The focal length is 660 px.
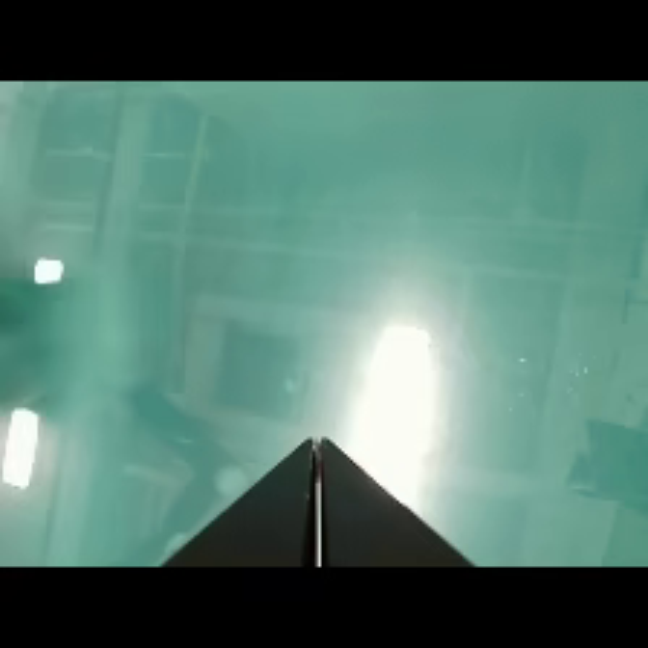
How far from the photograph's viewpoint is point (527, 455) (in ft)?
1.232

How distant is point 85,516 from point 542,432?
0.340 metres

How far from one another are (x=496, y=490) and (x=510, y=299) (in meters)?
0.111

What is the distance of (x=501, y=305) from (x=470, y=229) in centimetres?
5.0

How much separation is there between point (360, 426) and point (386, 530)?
31.2cm

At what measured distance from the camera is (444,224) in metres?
0.406

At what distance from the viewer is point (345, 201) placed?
1.434 feet

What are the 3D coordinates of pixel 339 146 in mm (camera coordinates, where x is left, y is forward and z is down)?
(-39, 440, -142)

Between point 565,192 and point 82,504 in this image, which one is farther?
point 82,504

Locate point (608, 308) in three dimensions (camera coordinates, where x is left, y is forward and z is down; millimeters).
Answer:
(-177, 359, -28)

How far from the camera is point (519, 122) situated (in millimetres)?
387

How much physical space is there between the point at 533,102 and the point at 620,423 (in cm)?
18.8

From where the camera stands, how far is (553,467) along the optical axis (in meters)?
0.369

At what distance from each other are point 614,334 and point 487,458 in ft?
0.318

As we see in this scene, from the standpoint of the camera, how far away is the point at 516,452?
37.9 centimetres

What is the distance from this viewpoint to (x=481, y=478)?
38.7 cm

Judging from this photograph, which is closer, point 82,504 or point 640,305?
point 640,305

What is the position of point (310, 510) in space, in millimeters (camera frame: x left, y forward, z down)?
(-6, 130, 30)

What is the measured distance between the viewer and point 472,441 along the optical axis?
391 mm

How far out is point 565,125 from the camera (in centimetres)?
37.5
